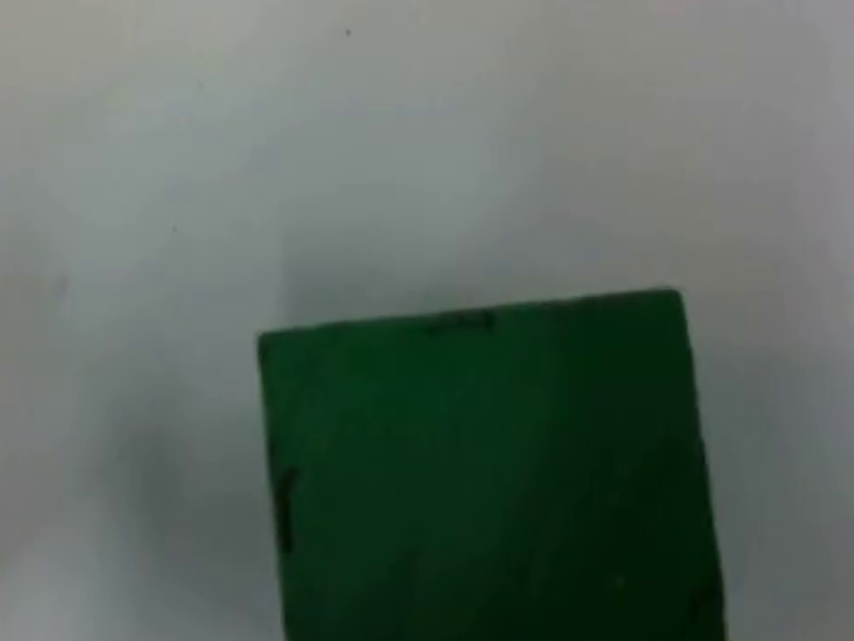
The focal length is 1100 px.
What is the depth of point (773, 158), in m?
0.17
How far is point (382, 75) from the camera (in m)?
0.18
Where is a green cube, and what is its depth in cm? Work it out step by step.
Position in the image: (496, 518)
Opposite edges: (279, 550), (711, 506)
Size in pixels = √((711 - 279)² + (550 - 506)²) = 434 px
Physical size ≈ 4.7 cm
Depth = focal length × physical size / size in pixels = 1100 × 4.7 / 434 = 11.9 cm
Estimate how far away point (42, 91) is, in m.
0.19
